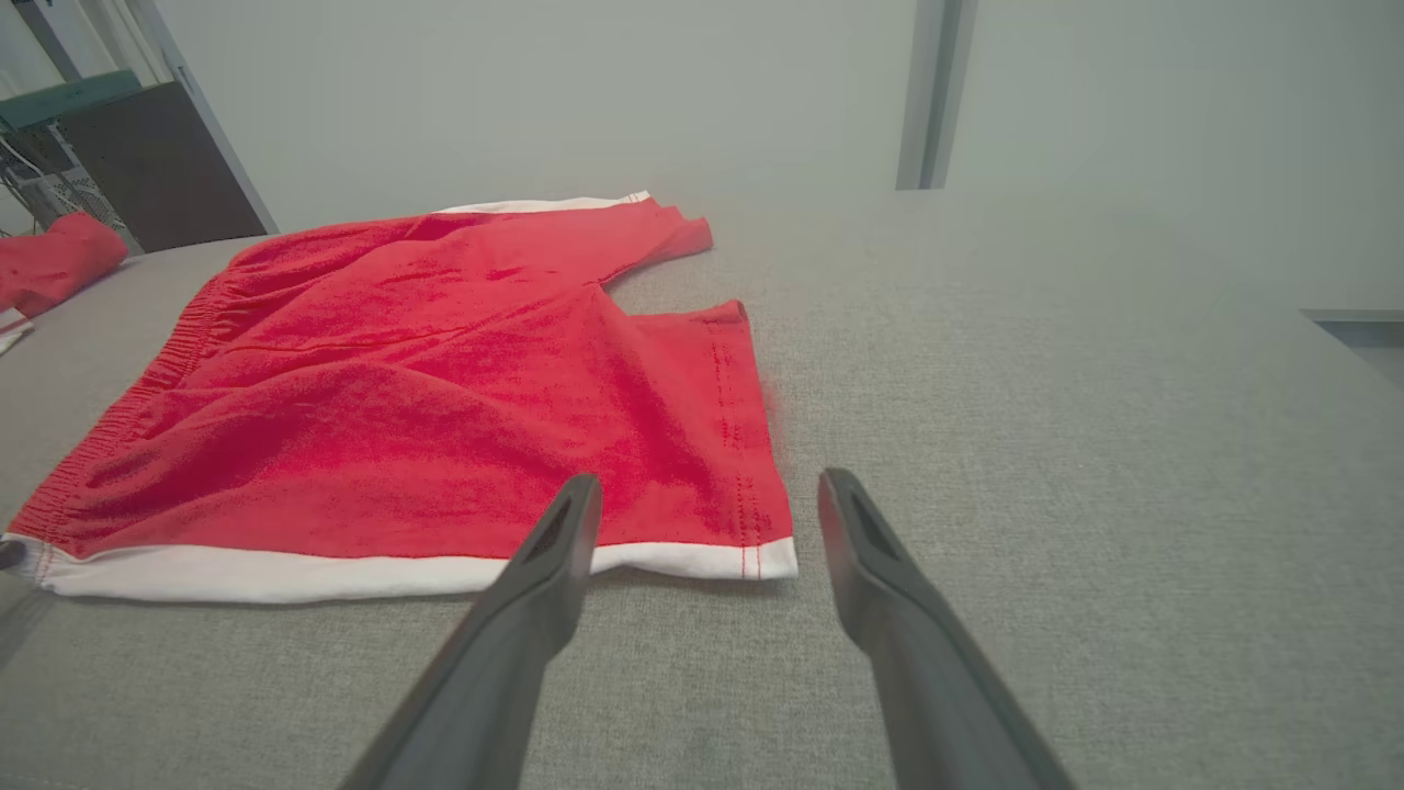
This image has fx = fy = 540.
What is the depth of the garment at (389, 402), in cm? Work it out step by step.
Physical size ≈ 28.6 cm
Opposite edges: (103, 416), (758, 384)
Size in pixels = sqrt((758 - 103)^2 + (416 - 384)^2) = 656 px
Distance from the camera = focal length * physical size / size in pixels = 540 * 28.6 / 656 = 23.5 cm
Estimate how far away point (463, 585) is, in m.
0.18
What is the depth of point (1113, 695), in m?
0.15
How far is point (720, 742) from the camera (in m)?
0.15
